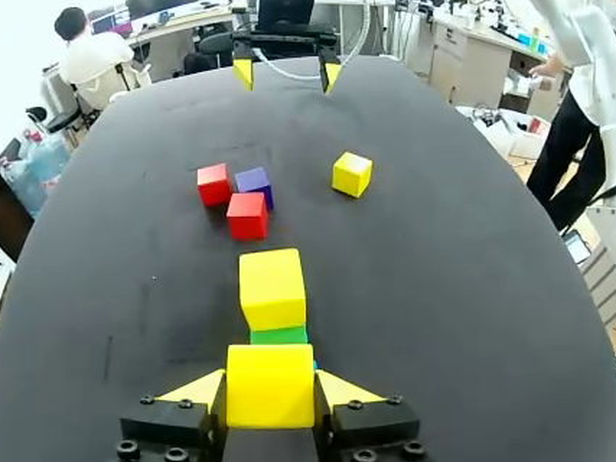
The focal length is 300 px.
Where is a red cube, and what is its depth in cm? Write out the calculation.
Pixel: (247, 215)
Edges: (247, 194), (247, 240)
Size in the image = 240 − 194 = 46 px
Physical size ≈ 4.2 cm
Depth = focal length × physical size / size in the image = 300 × 4.2 / 46 = 27.4 cm
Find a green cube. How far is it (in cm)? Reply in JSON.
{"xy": [292, 335], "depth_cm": 15.7}
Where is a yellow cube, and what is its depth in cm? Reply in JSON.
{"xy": [270, 376], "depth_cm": 9.6}
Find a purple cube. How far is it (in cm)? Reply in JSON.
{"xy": [250, 181], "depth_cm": 28.2}
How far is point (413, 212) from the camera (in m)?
0.280
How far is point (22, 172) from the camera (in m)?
1.361
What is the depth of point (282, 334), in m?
0.158
